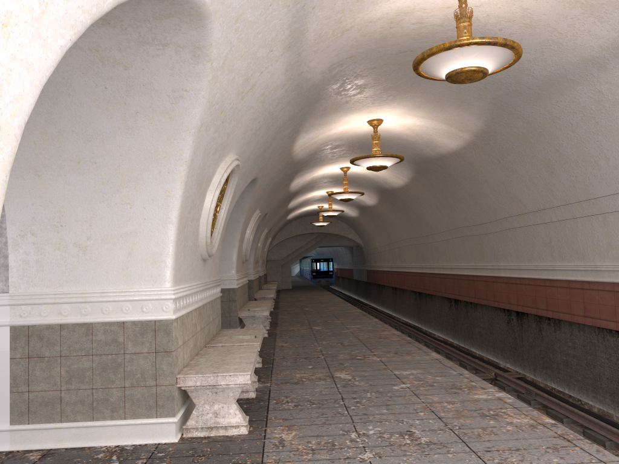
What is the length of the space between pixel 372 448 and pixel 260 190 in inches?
278

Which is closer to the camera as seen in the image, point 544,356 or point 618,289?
point 618,289

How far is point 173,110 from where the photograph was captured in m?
3.95

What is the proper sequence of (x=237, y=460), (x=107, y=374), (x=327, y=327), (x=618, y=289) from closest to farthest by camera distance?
1. (x=237, y=460)
2. (x=107, y=374)
3. (x=618, y=289)
4. (x=327, y=327)

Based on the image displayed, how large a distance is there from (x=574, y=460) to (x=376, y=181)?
13.0m

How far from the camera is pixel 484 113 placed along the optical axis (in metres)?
8.45

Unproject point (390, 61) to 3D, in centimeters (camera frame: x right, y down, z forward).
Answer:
(105, -222, 701)

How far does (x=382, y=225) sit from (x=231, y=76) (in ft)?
59.3

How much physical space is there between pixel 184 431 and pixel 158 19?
3.14 m

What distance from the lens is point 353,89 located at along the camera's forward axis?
7828 mm

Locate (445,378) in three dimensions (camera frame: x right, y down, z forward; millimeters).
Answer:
(1575, 1702, 6223)

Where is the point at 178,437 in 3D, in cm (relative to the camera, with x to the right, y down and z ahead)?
(-106, 166, 432)

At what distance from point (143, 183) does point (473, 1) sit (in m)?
3.79

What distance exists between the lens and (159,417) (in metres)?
4.29

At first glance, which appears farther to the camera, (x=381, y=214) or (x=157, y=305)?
(x=381, y=214)

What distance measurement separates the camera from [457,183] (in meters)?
12.0

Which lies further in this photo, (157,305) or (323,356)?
(323,356)

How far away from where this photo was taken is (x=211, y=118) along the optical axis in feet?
14.4

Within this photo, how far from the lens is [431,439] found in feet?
13.5

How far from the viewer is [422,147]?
11.3 metres

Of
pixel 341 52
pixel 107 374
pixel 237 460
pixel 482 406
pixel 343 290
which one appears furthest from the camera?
pixel 343 290

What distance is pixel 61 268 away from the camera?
14.2 feet

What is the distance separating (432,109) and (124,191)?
6.17 metres
